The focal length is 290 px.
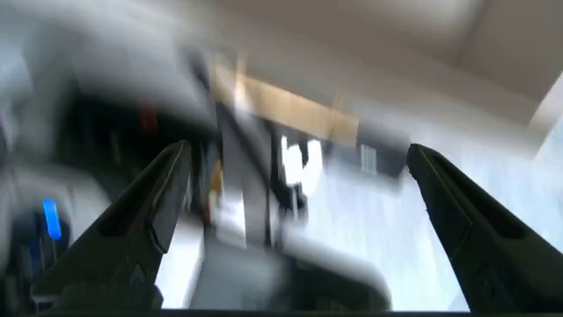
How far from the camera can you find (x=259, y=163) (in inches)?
22.07

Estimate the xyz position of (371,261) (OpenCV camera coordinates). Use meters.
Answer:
(0.296, 0.326, 0.915)

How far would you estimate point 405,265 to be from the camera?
911 millimetres

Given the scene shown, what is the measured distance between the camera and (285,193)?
0.584 meters

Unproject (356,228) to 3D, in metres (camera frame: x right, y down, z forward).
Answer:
(0.241, 0.216, 0.891)

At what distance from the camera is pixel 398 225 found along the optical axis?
884mm

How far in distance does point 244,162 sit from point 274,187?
0.265ft

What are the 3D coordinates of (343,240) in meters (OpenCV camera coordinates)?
(0.203, 0.258, 0.903)

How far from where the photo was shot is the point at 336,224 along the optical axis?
0.890 metres

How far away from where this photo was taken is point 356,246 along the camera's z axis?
0.906 meters

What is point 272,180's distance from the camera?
0.579m

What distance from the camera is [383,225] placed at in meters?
0.885

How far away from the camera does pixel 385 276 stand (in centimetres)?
92.6
